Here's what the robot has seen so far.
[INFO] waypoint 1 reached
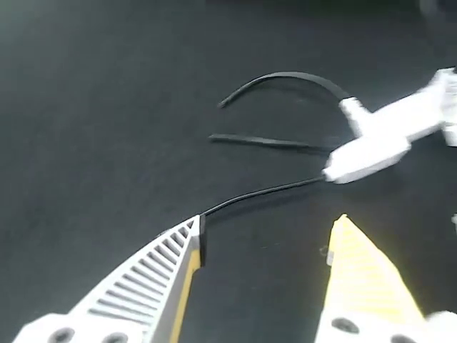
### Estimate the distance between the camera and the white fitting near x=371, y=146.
220 mm

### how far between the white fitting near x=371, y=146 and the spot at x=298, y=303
113 mm

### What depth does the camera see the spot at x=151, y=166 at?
240 mm

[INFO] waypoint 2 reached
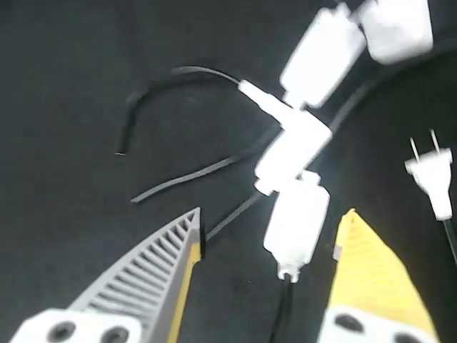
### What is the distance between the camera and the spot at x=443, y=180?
198 mm

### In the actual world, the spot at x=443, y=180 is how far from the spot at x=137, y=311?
197 mm

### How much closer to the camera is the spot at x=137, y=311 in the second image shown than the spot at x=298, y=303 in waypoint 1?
117 mm

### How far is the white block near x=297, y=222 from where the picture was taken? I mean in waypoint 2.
198 mm

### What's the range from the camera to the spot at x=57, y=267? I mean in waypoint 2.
248 mm

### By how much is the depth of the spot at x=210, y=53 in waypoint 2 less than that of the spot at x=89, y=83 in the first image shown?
56 mm

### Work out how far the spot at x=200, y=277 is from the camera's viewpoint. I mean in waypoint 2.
232 mm

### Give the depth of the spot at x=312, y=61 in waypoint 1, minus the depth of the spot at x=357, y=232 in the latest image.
164 mm

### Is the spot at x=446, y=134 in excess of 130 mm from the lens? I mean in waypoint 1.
yes

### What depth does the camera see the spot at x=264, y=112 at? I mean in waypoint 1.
257 mm

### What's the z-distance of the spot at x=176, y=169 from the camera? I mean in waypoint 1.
238 mm

